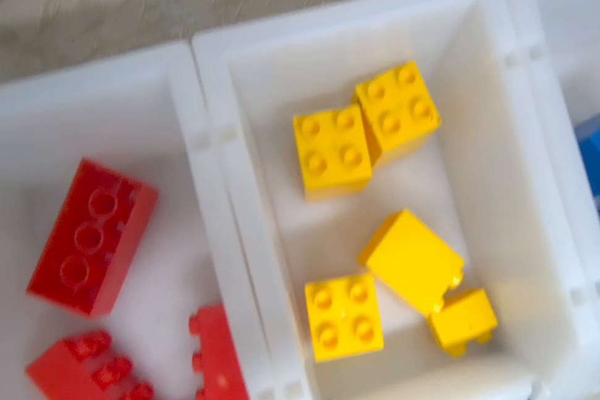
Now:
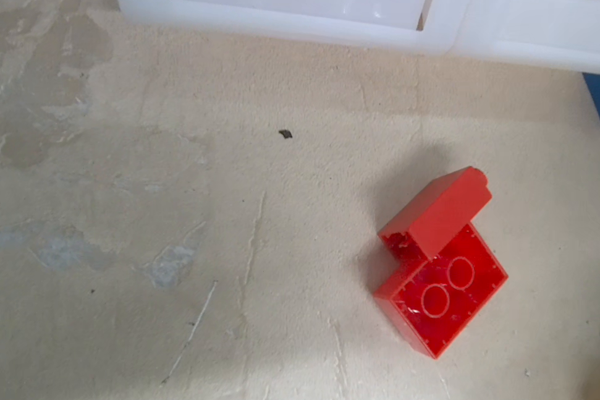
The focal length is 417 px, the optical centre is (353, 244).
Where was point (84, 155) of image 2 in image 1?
out of view
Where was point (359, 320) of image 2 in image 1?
out of view
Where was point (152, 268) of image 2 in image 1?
out of view
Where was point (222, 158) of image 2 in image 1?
out of view
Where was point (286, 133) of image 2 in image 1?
out of view
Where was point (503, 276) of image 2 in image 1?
out of view
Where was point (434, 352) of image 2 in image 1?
out of view
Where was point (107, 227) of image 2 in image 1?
out of view
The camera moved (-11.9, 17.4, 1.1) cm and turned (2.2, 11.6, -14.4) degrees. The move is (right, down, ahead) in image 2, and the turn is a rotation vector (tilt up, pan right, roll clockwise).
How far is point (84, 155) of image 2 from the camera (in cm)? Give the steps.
Match in image 1: out of view, so can't triangulate
Estimated depth ≈ 15.4 cm
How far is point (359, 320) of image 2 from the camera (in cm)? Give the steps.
Match in image 1: out of view, so can't triangulate
Estimated depth ≈ 18.2 cm
